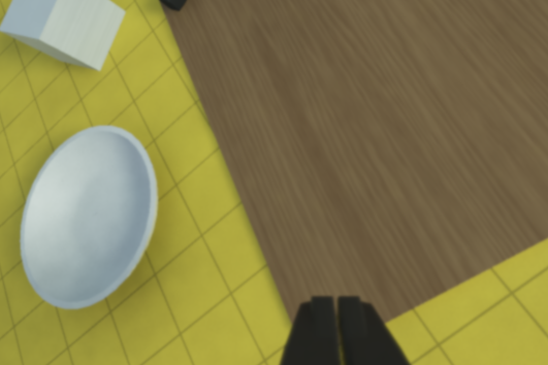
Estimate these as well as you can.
Query: What move in the plane normal to the approach direction makes the tool tip face the cube head-on? (in inches) Round it.
Result: left by 6 / up by 3
Query: what sideways move puts the gripper in line with the bowl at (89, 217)? (in inches) Round it.
Result: left by 5
Query: For the gripper to line up with point (521, 161), what vertical move in the end effector's frame is needed? (in inches) Round it.
Result: up by 1
Query: Which way, and how far, should the hand shift sideways to be centered on point (521, 161)? (in inches) Round it.
Result: right by 3
Query: According to the camera on the gripper, do we move up or down to point at point (401, 342)?
Result: down
